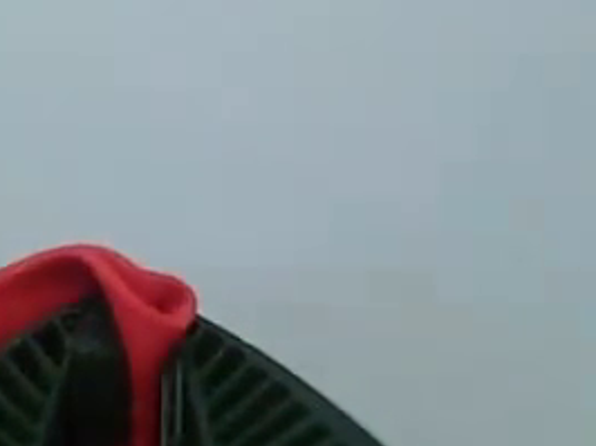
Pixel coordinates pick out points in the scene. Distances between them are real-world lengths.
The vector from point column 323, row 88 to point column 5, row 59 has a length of 124 millimetres.
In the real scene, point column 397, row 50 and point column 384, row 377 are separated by 151 millimetres, point to point.
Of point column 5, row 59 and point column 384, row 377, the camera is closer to point column 5, row 59.
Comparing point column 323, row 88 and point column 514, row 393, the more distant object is point column 514, row 393.
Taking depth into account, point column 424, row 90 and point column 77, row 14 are 131 millimetres apart.
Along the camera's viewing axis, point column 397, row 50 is 364 millimetres out.
